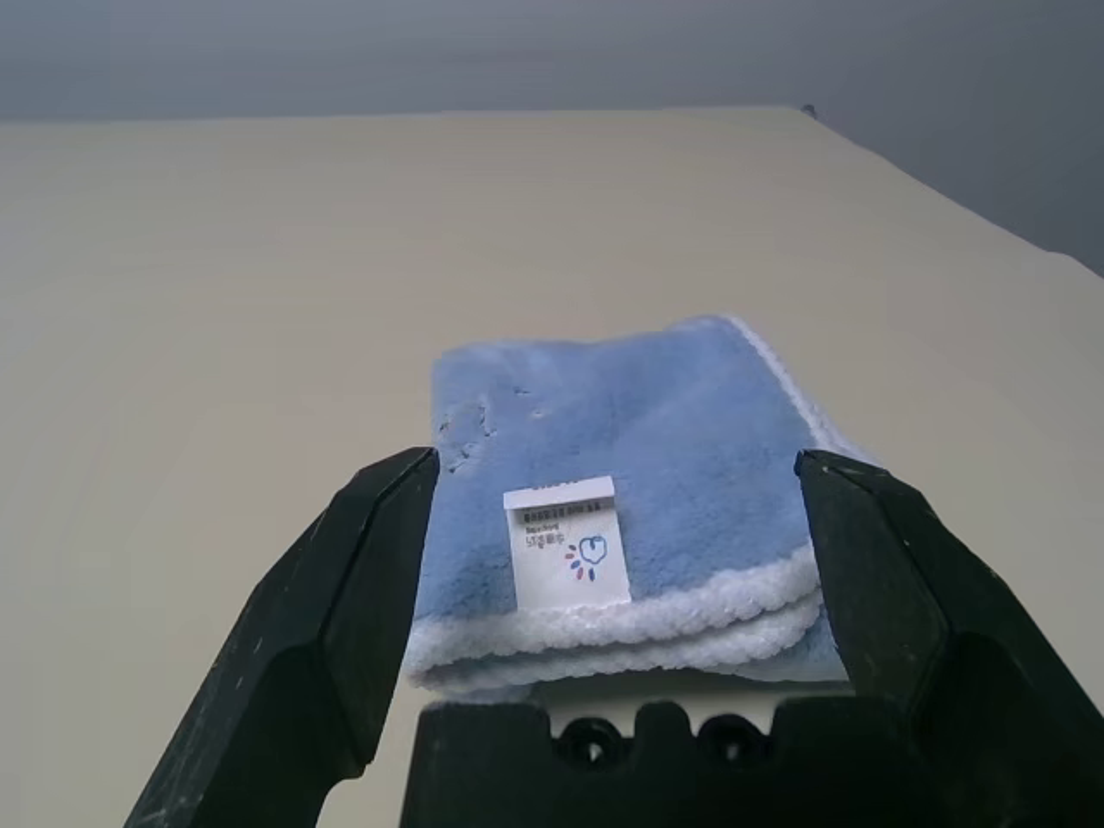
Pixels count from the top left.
Measured across, the small white sewn-in label comes to 1 in.
From the lens, the towel is about 7 in away.
The distance from the camera to the small white sewn-in label is 6 in.
